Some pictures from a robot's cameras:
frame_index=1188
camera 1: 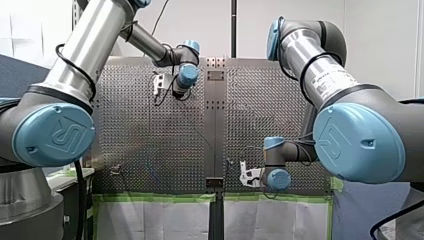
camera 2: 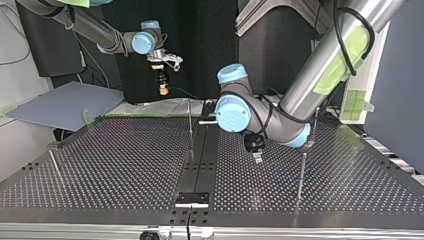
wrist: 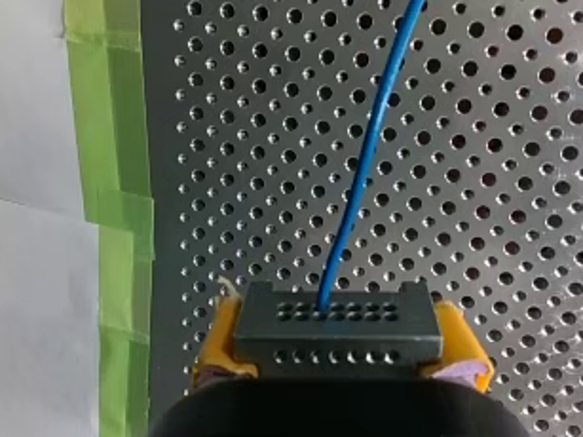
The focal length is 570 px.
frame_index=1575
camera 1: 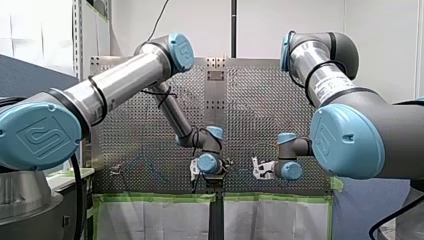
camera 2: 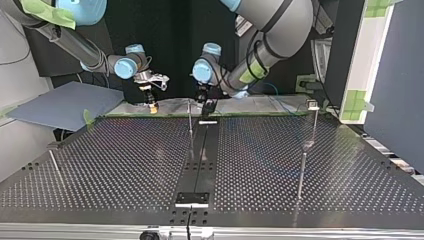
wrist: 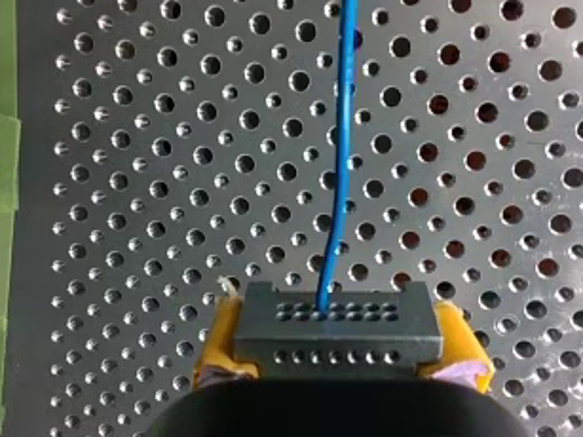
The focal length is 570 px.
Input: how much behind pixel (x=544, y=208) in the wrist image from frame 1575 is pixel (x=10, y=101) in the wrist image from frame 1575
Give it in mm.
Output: 46
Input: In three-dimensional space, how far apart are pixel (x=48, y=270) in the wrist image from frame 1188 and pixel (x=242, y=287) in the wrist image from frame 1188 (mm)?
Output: 153
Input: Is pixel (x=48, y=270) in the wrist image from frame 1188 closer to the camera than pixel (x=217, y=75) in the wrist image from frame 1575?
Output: no
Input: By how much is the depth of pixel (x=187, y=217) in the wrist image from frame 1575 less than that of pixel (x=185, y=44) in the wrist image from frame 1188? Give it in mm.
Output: 74
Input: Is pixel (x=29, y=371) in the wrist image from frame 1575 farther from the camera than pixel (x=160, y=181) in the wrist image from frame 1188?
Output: no
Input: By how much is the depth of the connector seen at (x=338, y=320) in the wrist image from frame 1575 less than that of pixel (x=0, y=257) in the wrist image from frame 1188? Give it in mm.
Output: 332
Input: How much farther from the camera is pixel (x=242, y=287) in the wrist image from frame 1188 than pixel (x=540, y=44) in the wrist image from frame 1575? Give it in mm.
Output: 170
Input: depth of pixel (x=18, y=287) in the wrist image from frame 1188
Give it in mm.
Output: 455
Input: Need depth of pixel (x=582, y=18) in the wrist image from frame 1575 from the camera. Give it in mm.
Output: 218
